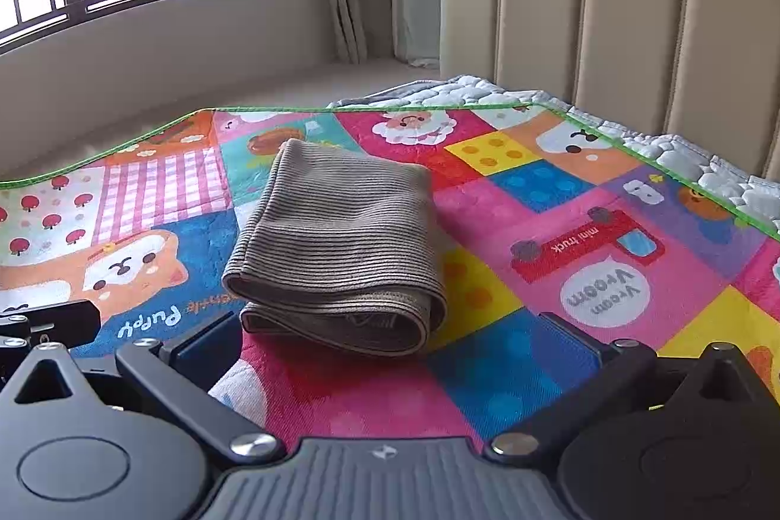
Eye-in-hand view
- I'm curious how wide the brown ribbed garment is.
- 15.8 cm or so.
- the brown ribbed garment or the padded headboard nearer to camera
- Going with the brown ribbed garment.
